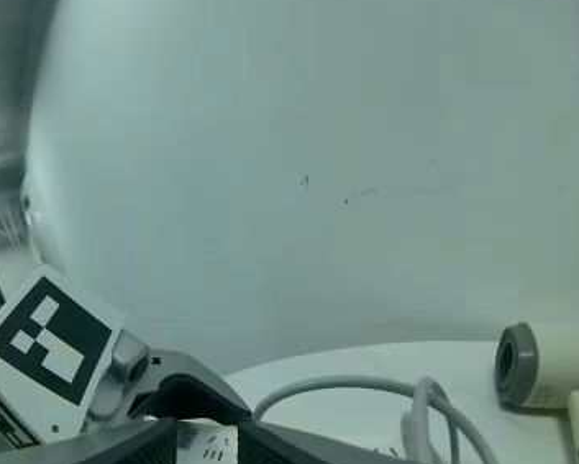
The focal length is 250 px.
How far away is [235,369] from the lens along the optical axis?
583 millimetres

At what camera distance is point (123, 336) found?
109mm

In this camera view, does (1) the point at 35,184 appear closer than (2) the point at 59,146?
No

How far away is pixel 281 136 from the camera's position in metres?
0.392

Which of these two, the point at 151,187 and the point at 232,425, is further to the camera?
the point at 151,187

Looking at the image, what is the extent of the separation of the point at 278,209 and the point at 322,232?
0.275 ft

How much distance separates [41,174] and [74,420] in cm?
213.9

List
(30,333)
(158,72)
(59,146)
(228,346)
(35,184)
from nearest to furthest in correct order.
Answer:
(30,333) < (158,72) < (228,346) < (59,146) < (35,184)

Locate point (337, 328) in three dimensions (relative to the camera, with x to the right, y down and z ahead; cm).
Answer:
(8.6, 15.8, 40.9)

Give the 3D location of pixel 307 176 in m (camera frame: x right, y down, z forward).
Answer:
(0.028, -0.083, 0.388)

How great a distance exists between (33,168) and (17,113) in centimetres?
69.0

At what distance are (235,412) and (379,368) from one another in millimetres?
178

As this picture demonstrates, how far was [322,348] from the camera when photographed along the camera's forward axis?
427 mm

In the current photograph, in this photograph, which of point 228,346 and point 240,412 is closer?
point 240,412

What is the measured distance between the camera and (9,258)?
7.604 feet

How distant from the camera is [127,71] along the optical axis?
0.522 metres

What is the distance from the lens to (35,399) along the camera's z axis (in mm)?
47

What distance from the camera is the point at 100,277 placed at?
3.306 ft

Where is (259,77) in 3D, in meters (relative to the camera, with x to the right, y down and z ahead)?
(-0.033, -0.244, 0.382)

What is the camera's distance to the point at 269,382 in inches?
10.15

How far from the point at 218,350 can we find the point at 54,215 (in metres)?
1.684

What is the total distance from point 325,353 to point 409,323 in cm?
13.4

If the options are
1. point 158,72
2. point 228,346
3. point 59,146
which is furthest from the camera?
point 59,146
